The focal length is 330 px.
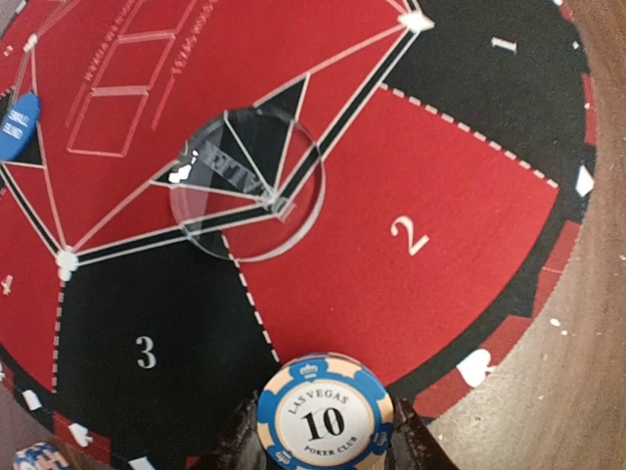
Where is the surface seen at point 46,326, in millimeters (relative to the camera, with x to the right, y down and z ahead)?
(-143, 42, 126)

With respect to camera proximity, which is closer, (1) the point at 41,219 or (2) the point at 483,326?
(2) the point at 483,326

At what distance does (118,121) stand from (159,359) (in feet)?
0.379

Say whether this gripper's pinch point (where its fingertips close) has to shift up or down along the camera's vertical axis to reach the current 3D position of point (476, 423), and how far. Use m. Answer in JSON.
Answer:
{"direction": "down", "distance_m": 0.018}

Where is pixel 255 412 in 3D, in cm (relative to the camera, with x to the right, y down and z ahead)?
(-1.9, 4.7, 8.4)

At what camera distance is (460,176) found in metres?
0.118

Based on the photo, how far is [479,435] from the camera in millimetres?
107

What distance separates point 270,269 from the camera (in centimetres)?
12.0

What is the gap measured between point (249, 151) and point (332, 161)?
0.105 ft

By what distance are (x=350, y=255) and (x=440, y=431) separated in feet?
0.257

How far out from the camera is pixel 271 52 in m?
0.133

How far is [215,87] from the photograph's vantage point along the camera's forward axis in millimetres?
133

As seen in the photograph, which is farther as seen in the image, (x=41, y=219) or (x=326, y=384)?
(x=41, y=219)

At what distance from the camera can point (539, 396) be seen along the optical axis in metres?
0.106

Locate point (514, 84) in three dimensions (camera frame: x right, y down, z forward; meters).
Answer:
(0.088, -0.073, 0.121)

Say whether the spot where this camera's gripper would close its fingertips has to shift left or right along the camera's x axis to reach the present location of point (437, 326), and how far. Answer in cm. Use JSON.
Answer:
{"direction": "right", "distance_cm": 4.1}

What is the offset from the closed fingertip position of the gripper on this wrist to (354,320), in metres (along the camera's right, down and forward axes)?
(0.010, -0.026, 0.022)

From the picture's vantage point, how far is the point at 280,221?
11.9cm

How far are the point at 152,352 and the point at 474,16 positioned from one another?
0.720 feet

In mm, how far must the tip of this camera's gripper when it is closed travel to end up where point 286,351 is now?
30

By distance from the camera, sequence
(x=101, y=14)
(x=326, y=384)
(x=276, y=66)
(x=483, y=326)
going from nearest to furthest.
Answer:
(x=326, y=384) < (x=483, y=326) < (x=276, y=66) < (x=101, y=14)

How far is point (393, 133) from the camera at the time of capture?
0.123m

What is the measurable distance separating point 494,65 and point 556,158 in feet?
0.168

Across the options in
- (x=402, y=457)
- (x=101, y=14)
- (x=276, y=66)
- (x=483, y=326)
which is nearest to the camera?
(x=402, y=457)

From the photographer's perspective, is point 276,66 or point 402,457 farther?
point 276,66

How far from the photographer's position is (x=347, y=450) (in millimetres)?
82

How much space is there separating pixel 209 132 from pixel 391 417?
121 mm
